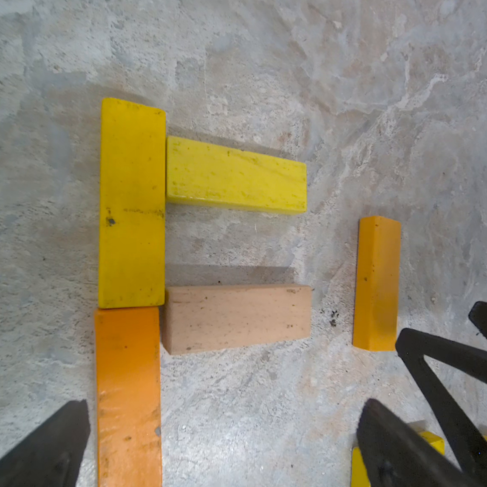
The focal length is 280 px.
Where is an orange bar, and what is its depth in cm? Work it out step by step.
Pixel: (127, 395)
Endpoints: (96, 399), (160, 398)
Apparent span = √((160 - 96)² + (399 - 398)²) = 64 px
True span ≈ 2.7 cm
Distance = focal length × true span / apparent span = 280 × 2.7 / 64 = 11.8 cm
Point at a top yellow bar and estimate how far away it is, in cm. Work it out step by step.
Pixel: (235, 174)
Endpoints: (233, 208), (239, 149)
Apparent span = √((239 - 233)² + (208 - 149)²) = 59 px
True span ≈ 3.0 cm
Distance = focal length × true span / apparent span = 280 × 3.0 / 59 = 14.2 cm
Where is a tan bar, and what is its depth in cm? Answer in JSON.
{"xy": [235, 318], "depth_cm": 14.9}
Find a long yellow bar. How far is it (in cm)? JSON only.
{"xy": [131, 204], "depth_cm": 12.9}
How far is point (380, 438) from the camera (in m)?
0.078
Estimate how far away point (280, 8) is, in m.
0.187
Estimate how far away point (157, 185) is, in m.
0.134
